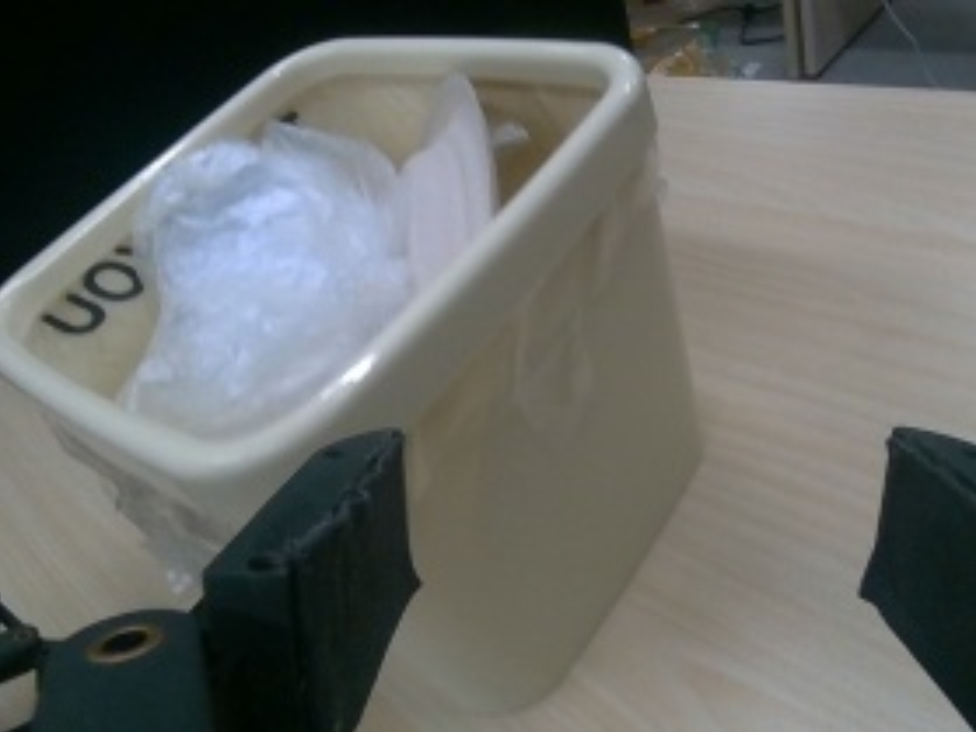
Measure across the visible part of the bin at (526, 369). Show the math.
Real span ≈ 17.7 cm
Opposite edges: (172, 577), (656, 158)
Span in pixels = √((656 - 172)² + (577 - 158)²) = 640 px
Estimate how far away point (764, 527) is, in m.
0.268
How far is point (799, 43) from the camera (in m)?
1.663
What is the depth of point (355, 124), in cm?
28.0
